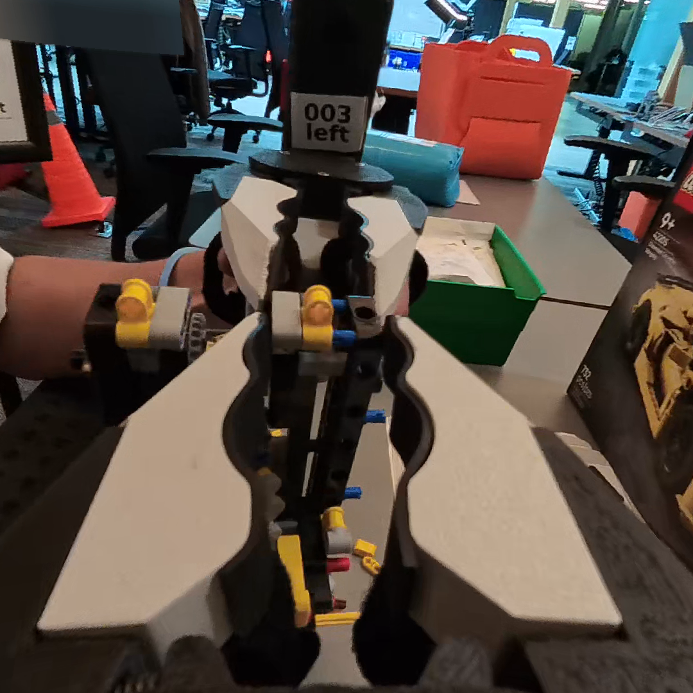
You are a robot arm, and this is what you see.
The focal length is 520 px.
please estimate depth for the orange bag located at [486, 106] 1.304 meters
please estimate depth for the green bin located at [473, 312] 0.560 meters
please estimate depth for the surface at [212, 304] 0.286 meters
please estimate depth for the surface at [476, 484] 0.081 meters
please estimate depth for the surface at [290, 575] 0.149 meters
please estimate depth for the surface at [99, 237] 2.470 meters
